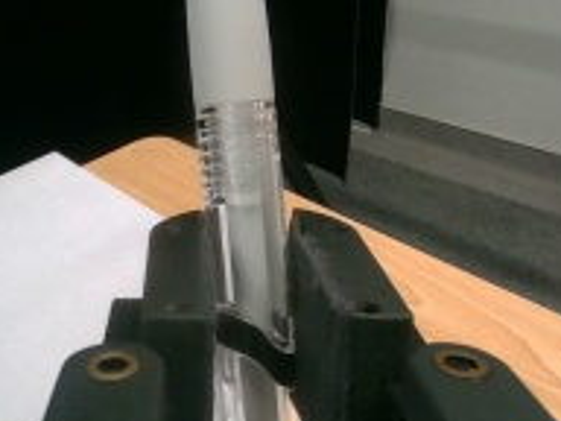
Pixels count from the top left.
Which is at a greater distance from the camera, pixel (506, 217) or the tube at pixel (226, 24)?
pixel (506, 217)
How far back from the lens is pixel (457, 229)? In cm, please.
148.2 cm
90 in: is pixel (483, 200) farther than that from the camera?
no
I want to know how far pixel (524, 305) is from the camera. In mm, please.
357 mm
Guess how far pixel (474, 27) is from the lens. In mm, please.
1583 mm
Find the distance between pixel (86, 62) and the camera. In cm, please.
100.8 cm
